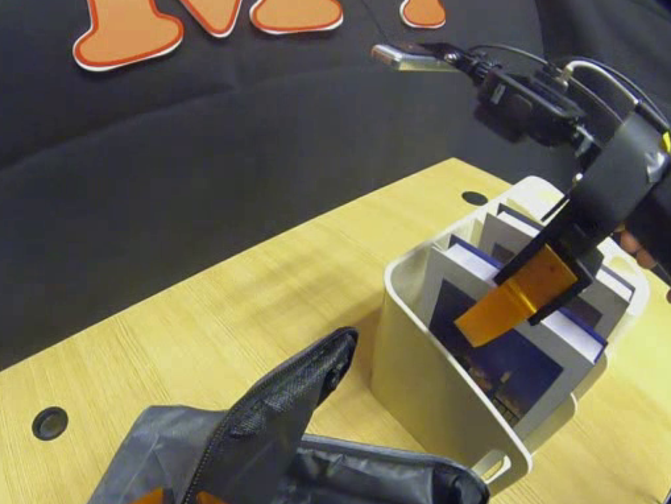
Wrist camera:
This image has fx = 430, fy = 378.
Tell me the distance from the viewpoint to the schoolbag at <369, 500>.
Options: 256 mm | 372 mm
372 mm
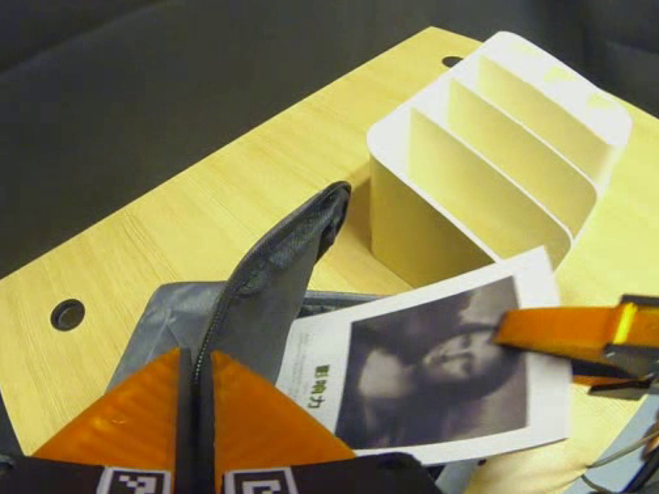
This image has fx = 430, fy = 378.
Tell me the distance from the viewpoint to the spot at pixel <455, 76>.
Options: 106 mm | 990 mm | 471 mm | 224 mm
471 mm
